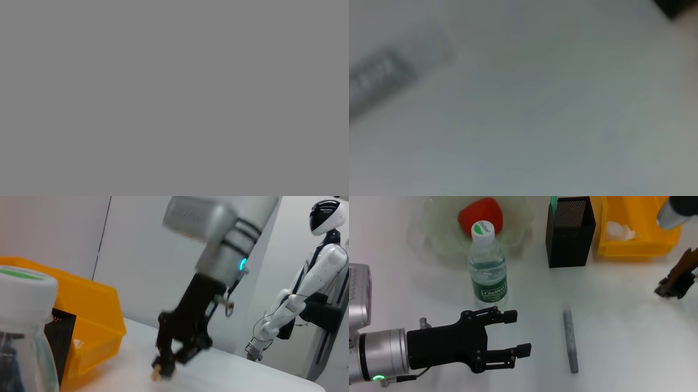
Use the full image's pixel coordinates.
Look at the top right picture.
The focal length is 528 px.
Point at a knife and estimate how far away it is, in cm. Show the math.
Position in the image: (353, 96)
Opposite edges: (354, 63), (379, 102)
Size in the image = √((379 - 354)² + (102 - 63)²) = 46 px
True size ≈ 2.0 cm
Distance from the camera = focal length × true size / size in the image = 528 × 2.0 / 46 = 23.0 cm
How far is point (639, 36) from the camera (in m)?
0.24
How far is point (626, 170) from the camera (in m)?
0.23
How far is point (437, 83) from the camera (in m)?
0.23
